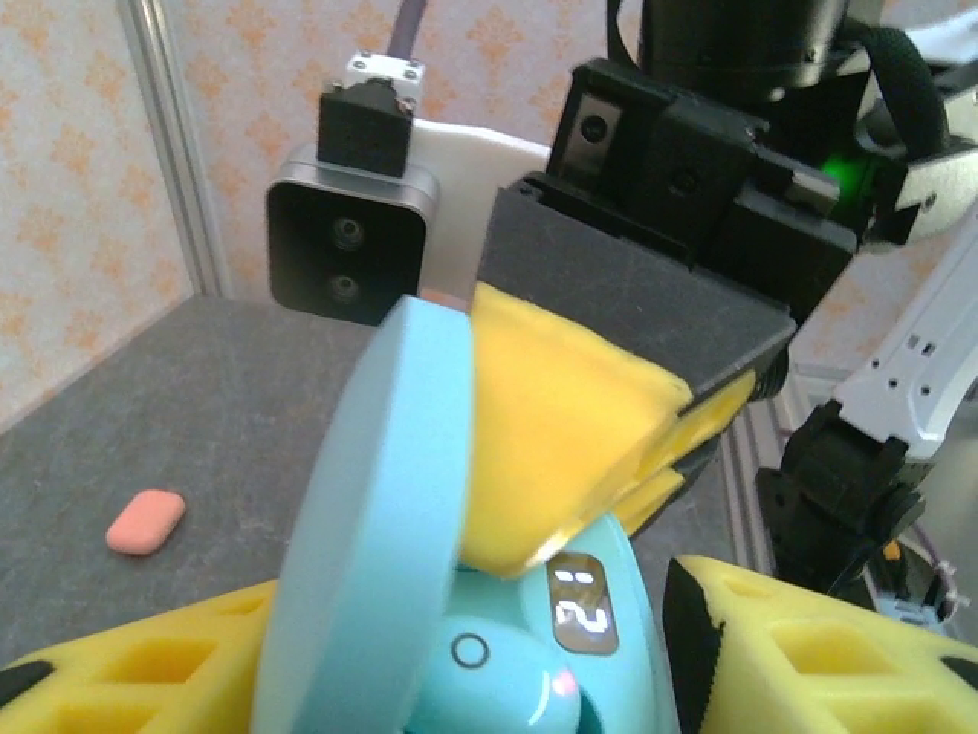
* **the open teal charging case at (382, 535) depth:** 54 millimeters
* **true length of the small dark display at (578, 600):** 14 millimeters
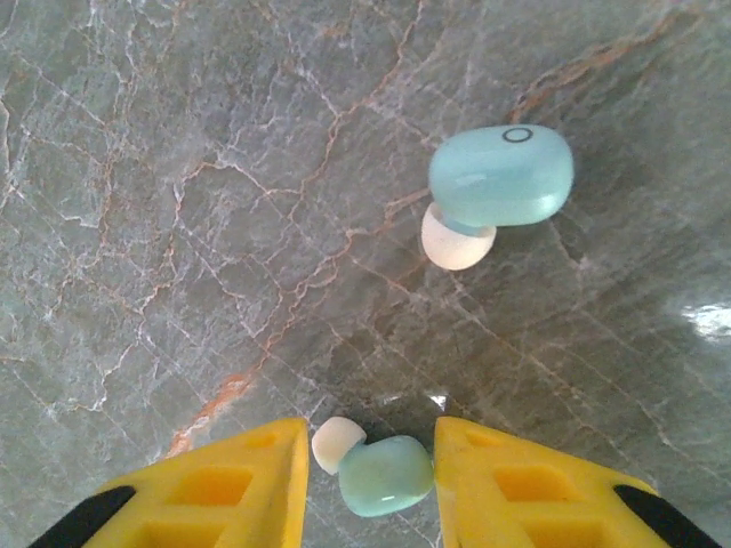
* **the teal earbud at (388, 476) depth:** 93 millimeters
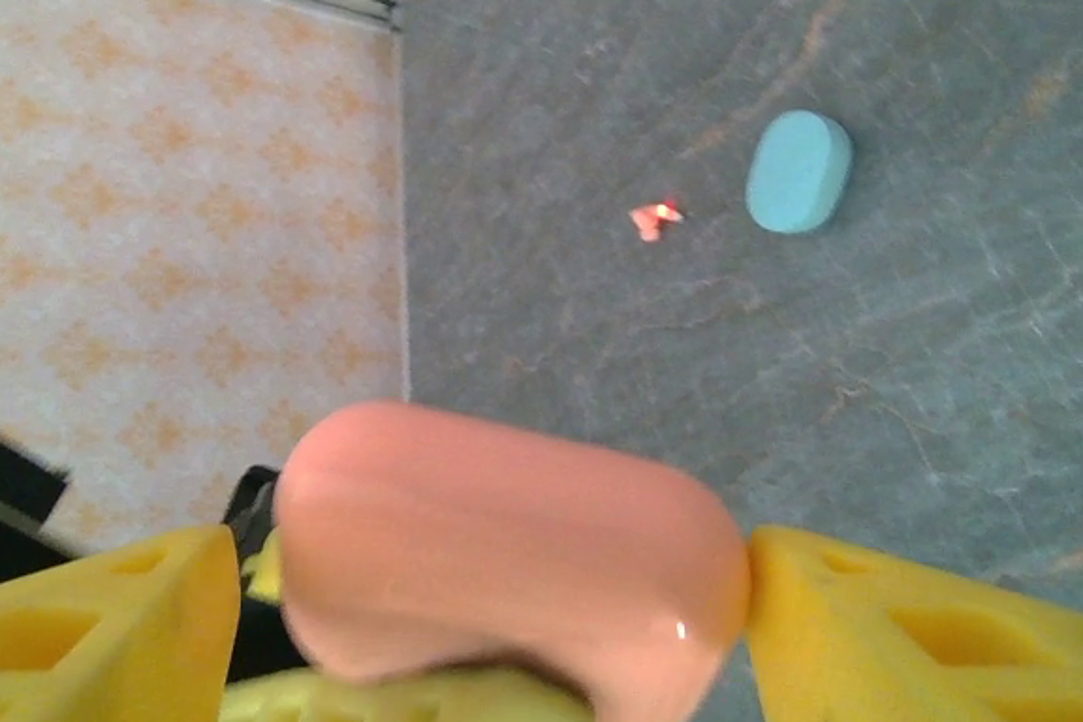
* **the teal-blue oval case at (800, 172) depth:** 352 millimeters
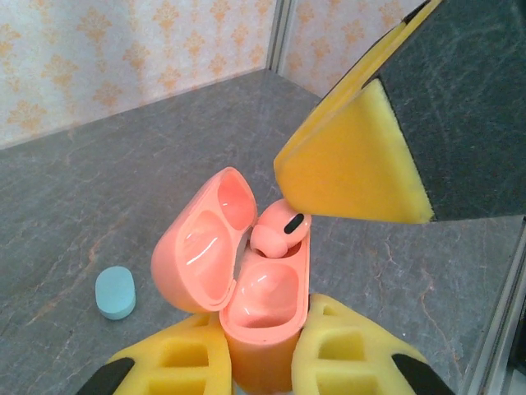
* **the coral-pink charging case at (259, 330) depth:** 72 millimeters
